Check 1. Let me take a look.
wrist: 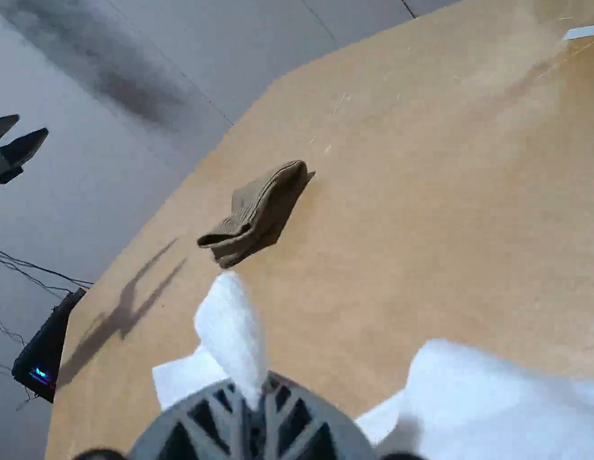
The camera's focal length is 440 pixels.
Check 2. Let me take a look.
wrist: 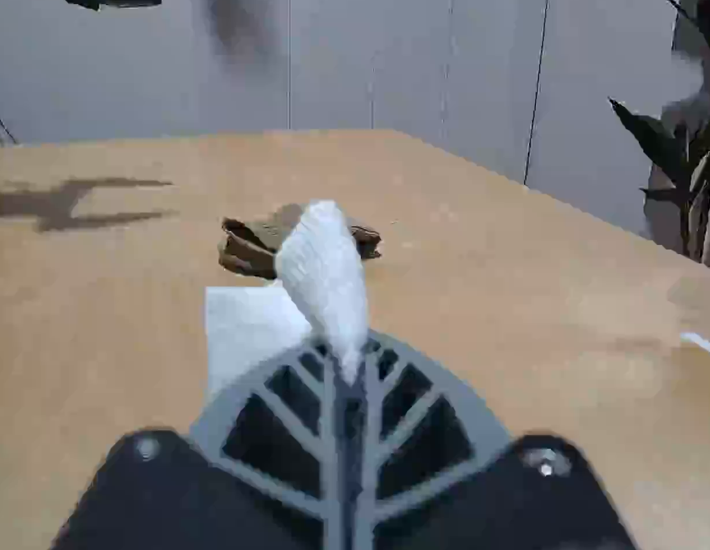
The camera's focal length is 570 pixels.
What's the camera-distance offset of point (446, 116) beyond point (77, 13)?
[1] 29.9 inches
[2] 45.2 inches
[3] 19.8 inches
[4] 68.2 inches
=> 1
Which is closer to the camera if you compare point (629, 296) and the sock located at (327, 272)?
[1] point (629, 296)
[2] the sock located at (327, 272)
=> 2
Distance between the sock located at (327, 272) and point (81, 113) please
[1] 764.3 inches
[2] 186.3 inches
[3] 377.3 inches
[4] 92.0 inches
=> 4
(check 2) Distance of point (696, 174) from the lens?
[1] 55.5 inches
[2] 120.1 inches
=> 1
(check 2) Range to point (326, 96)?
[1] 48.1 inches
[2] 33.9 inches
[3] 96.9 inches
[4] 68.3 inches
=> 3
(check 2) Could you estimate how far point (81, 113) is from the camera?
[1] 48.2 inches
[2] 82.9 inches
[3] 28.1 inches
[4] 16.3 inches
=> 2
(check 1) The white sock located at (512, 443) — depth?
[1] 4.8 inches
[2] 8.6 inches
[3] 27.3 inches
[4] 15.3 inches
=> 1
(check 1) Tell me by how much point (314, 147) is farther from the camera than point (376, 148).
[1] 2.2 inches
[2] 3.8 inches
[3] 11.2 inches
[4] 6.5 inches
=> 2
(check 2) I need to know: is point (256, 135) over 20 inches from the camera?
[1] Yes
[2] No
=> 1
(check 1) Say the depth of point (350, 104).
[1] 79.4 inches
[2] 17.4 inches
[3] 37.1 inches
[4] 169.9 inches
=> 2
